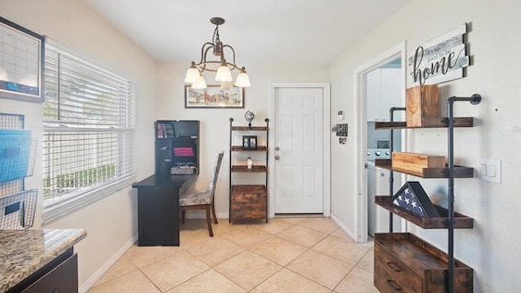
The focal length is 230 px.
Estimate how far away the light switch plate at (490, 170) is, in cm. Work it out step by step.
Edge pixels: (475, 169), (501, 169)
Real size ≈ 13.9 cm
Size in the image = 501 − 475 = 26 px
Distance from the camera = focal length × real size ÷ size in the image = 230 × 13.9 ÷ 26 = 123.0 cm
